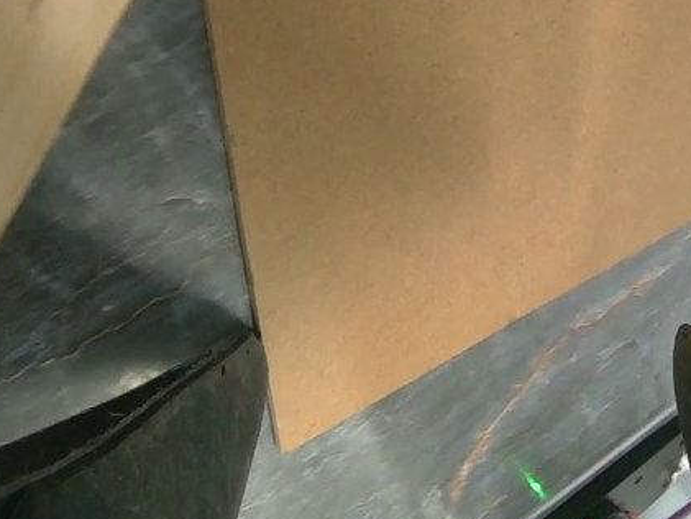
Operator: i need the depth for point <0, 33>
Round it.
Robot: About 0.10 m.
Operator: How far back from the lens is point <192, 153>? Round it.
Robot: About 0.12 m.
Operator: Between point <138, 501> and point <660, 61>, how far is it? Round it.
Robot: About 0.17 m.
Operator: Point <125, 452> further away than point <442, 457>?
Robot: No.
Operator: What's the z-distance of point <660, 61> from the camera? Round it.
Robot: About 0.18 m.
